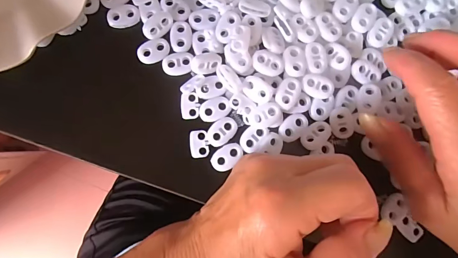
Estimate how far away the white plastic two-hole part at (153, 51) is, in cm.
23.2
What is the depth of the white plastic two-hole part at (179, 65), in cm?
23.2
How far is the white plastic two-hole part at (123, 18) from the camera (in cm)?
23.5
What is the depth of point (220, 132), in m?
0.23
